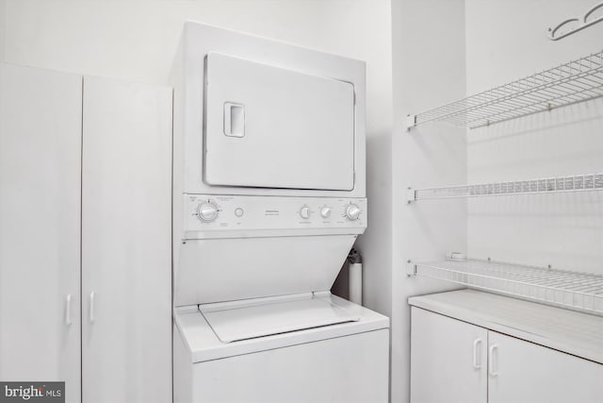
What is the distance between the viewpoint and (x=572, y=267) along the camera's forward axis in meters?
1.69

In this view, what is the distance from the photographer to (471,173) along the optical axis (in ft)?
7.29

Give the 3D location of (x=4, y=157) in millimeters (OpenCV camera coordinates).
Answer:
(-1239, -185, 1466)

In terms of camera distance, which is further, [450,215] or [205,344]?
[450,215]

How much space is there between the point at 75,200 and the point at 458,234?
2.10 metres

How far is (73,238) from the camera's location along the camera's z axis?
5.15 ft

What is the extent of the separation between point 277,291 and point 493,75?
1.79 metres

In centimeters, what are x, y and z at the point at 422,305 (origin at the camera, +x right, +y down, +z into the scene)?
(64, 55, 187)

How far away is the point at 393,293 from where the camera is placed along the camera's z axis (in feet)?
6.29

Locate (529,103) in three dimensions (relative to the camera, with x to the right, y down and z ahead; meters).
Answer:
(1.19, -0.51, 1.83)

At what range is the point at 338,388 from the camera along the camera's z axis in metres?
1.54

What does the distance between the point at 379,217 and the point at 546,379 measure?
1.03 m

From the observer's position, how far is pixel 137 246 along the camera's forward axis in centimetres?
168

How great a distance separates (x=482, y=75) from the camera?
2.16 meters

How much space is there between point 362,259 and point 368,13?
1500mm

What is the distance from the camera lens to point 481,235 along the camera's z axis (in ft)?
7.07

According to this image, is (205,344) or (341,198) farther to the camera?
(341,198)

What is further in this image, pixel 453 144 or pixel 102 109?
pixel 453 144

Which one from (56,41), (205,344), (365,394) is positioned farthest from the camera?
(56,41)

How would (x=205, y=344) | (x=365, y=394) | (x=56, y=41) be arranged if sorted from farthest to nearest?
(x=56, y=41) → (x=365, y=394) → (x=205, y=344)

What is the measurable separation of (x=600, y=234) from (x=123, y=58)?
103 inches

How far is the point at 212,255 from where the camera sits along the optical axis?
1607 millimetres

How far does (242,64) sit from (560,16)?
5.27 feet
